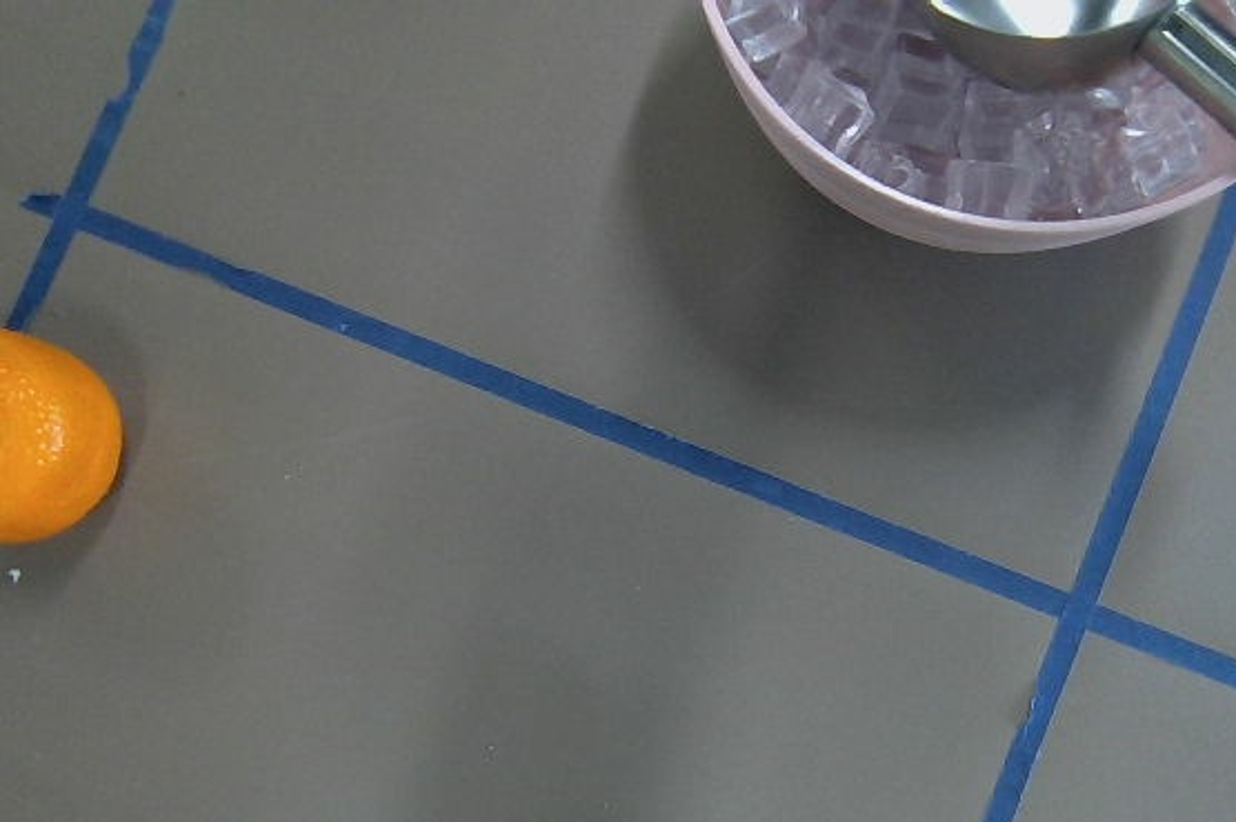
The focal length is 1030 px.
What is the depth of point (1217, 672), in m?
0.370
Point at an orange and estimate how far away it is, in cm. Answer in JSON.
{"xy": [61, 427], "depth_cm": 33.8}
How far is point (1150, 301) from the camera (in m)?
0.378
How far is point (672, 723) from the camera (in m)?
0.370
